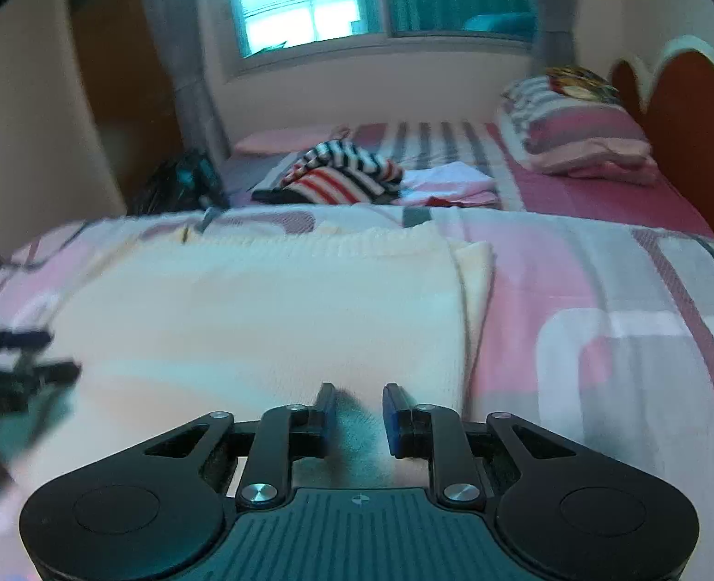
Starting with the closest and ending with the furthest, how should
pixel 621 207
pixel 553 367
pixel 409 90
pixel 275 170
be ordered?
pixel 553 367 < pixel 621 207 < pixel 275 170 < pixel 409 90

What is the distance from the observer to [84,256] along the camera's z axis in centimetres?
36.4

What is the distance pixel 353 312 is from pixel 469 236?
0.402 ft

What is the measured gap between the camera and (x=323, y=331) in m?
0.208

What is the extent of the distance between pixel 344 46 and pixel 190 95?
865 mm

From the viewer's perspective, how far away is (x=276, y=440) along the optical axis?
7.5 cm

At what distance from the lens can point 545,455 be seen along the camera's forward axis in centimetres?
6.8

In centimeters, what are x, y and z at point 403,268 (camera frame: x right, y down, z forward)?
(3.2, -1.6, 24.1)

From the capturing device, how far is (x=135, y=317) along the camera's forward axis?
0.809 feet

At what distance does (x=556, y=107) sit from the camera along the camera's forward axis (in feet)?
3.005

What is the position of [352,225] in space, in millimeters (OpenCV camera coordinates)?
(-4, -58, 304)

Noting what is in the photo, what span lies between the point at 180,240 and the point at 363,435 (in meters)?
0.290

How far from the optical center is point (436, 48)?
53.49 inches

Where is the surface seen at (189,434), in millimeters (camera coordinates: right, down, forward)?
(-44, 36, 76)

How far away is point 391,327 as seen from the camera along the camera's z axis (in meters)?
0.201

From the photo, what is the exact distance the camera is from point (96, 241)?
395 mm

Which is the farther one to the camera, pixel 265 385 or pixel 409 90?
pixel 409 90

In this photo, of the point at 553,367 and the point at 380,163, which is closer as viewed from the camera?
the point at 553,367

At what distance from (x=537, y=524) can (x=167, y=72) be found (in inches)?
90.01

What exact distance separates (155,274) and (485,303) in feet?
0.933

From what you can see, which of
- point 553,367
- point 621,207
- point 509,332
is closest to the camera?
point 553,367

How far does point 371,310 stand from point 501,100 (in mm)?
1646
